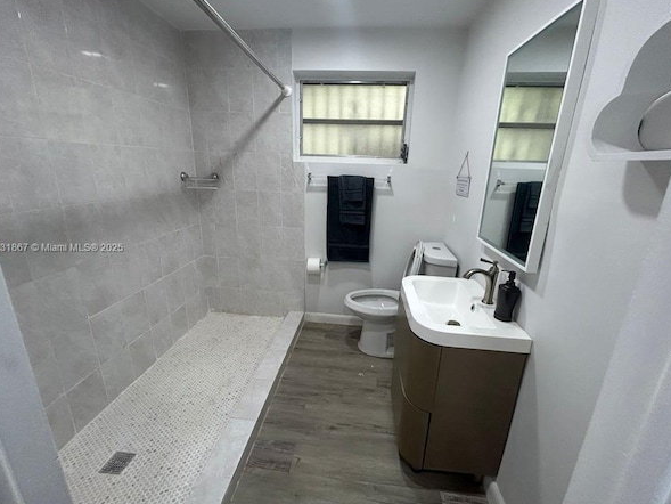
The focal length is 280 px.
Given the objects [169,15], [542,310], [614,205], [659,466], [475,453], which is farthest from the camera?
[169,15]

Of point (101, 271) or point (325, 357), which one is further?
point (325, 357)

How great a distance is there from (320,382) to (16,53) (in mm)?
2208

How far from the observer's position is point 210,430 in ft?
5.04

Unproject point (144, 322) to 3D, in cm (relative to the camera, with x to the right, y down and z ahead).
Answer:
(-128, 47, 190)

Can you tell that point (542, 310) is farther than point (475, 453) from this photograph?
No

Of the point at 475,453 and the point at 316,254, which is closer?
the point at 475,453

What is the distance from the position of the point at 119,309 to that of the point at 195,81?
1.72 meters

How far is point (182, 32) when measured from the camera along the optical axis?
206cm

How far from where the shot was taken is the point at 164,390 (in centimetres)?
181

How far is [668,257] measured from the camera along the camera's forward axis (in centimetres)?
30

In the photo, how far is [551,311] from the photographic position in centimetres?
94

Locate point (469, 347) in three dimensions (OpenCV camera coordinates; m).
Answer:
(0.52, 0.36, 1.07)

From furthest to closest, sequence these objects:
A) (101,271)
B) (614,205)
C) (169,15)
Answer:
1. (169,15)
2. (101,271)
3. (614,205)

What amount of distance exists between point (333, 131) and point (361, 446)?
2160 mm

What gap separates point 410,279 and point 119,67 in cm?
204

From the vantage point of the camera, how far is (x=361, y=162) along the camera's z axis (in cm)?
220

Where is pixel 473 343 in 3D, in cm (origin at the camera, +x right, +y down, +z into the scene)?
(53, 35, 106)

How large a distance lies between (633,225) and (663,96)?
0.93 ft

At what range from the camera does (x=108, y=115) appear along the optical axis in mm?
1560

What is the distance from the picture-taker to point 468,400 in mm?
1138

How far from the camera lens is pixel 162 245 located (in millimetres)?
2030

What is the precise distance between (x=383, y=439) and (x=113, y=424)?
58.2 inches
